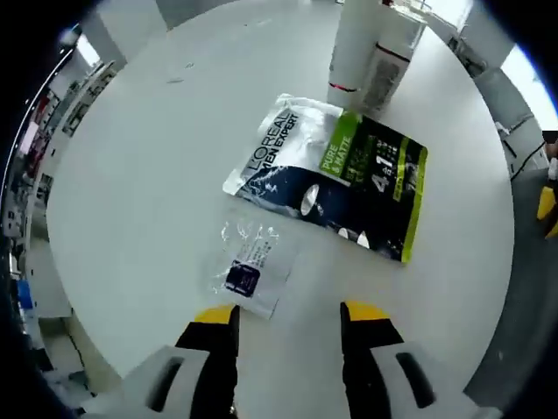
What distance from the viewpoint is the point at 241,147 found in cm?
15.0

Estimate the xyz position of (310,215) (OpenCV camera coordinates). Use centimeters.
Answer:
(2.1, 0.4, 12.4)

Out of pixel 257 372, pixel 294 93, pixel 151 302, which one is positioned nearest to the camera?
pixel 257 372

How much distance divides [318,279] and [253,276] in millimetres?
44

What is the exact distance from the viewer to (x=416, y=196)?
0.12 metres

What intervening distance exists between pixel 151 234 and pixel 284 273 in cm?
12.2

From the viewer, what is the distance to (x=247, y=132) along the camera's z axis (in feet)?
0.51

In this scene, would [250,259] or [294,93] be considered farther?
[294,93]

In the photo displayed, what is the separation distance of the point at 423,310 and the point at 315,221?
0.390ft

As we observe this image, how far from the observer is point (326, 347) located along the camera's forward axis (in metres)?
0.10

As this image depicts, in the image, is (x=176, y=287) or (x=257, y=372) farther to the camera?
(x=176, y=287)

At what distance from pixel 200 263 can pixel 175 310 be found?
0.160ft

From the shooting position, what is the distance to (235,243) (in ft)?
0.42

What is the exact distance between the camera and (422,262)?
0.360 feet

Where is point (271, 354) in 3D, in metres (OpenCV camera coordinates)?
(-0.006, 0.102, 0.102)

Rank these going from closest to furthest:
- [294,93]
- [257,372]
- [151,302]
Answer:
[257,372]
[151,302]
[294,93]

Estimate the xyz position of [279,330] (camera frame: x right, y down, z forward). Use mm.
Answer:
(0, 82, 107)

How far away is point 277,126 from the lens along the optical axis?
148mm

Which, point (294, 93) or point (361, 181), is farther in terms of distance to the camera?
point (294, 93)

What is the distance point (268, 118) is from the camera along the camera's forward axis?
15.5cm

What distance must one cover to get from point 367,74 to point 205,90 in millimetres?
184

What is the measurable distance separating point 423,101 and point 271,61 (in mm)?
213

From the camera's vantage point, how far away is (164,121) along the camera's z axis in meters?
0.18
